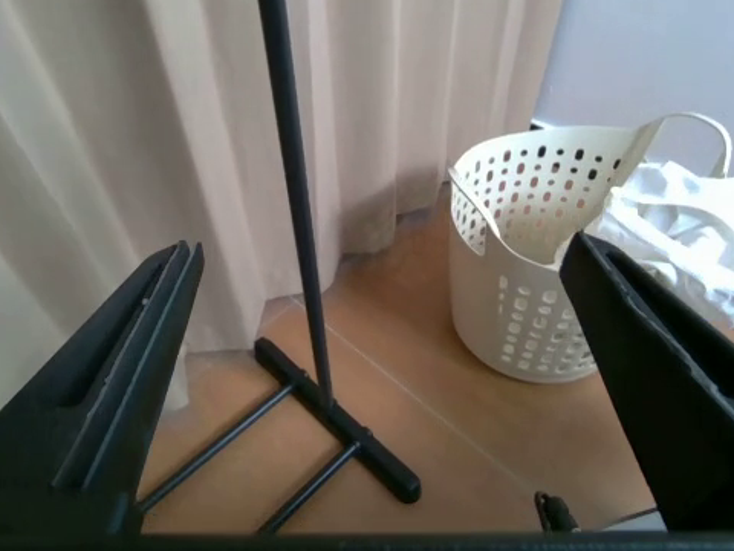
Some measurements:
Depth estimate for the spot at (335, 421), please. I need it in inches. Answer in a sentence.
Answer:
The depth of the spot at (335, 421) is 34.2 in.
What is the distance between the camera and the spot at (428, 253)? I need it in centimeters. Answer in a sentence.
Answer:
The spot at (428, 253) appears at a camera distance of 120.1 cm.
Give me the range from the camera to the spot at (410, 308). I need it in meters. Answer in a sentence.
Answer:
The estimated depth of the spot at (410, 308) from the camera is 1.080 m.
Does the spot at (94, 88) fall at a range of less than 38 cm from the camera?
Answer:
no
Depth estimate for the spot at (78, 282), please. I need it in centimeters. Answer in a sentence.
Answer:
From where the picture was taken, the spot at (78, 282) is about 62.5 cm away.
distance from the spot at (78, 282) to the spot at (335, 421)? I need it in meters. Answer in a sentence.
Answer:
As the crow flies, the spot at (78, 282) to the spot at (335, 421) is 0.468 m.
